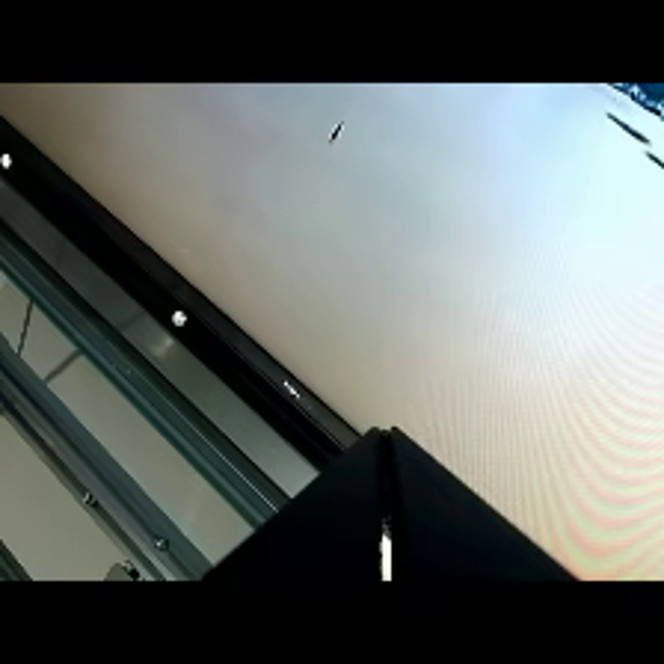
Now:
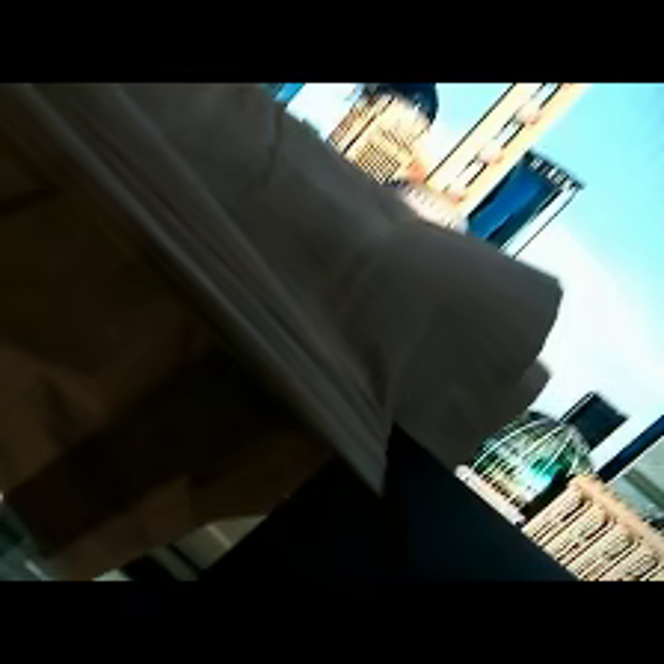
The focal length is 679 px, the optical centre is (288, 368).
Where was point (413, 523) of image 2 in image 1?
on the gripper
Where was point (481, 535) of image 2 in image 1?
on the gripper
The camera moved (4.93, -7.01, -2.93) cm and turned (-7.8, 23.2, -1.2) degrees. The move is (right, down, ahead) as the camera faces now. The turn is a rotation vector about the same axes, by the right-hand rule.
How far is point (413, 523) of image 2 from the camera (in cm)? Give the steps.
Match in image 1: it moves with the camera, so can't triangulate
Depth ≈ 11.7 cm
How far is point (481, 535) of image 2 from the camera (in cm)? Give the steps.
Match in image 1: it moves with the camera, so can't triangulate
Depth ≈ 11.1 cm
